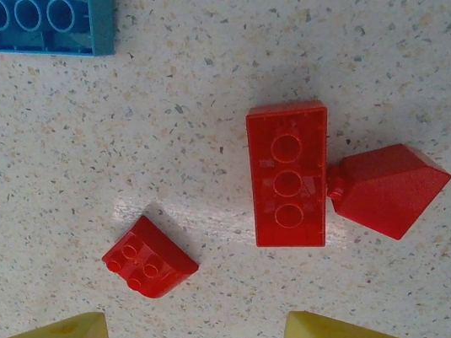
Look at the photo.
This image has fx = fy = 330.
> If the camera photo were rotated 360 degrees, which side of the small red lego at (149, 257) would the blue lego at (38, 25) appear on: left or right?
Left
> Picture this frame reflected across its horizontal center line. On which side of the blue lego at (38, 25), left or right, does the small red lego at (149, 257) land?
Right
